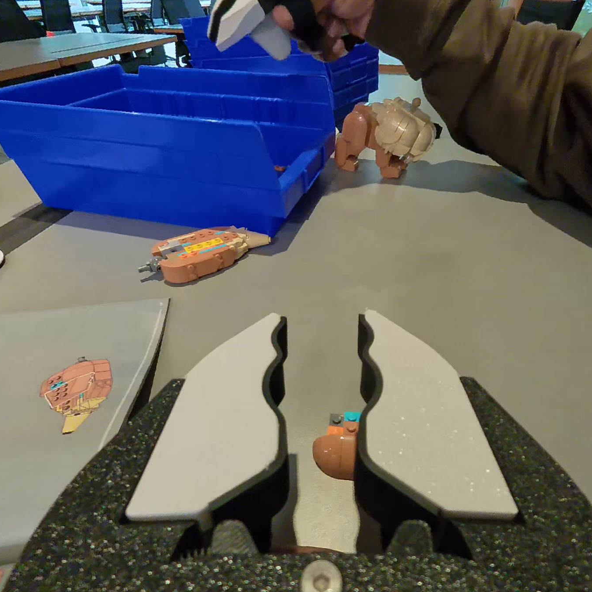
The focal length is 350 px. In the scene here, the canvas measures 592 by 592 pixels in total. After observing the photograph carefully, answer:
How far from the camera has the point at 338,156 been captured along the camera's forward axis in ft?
1.617

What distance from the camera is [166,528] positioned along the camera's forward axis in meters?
0.058

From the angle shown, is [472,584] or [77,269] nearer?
[472,584]

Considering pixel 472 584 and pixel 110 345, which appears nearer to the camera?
pixel 472 584

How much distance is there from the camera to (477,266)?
31.0 centimetres

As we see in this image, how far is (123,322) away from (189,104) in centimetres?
35.7

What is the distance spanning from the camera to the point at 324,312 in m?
0.269

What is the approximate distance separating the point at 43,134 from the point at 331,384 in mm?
345

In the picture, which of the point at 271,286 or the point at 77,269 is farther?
the point at 77,269

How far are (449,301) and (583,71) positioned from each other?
0.812 feet

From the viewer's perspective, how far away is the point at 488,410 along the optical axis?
3.03 inches

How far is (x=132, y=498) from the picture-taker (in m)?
0.063

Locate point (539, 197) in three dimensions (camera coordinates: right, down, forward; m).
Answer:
(0.295, -0.116, 0.422)

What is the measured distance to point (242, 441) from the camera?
7.4 centimetres

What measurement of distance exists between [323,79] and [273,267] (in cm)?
25.3

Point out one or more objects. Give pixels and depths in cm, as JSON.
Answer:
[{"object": "grey worktop", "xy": [473, 285], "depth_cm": 28.8}]

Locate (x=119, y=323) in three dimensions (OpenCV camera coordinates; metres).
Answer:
(-0.125, 0.022, 0.265)

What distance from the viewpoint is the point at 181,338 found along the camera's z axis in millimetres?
254
